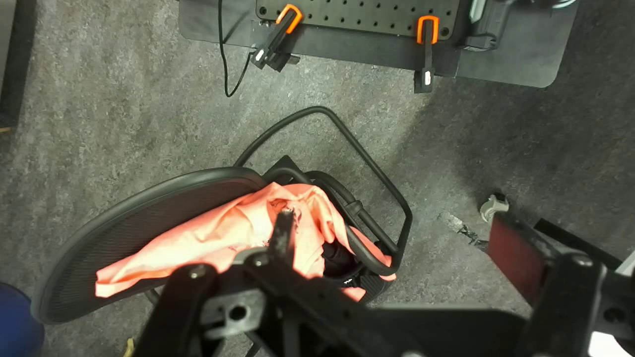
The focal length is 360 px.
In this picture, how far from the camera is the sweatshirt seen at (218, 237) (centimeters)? 65.9 cm
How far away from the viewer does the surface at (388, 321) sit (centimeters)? 8.1 cm
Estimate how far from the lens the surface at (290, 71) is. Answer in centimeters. 144.3 cm
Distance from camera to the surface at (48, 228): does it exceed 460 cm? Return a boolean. false
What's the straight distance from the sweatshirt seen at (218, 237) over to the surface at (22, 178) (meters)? 1.859 m
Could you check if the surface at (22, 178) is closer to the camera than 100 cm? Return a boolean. false
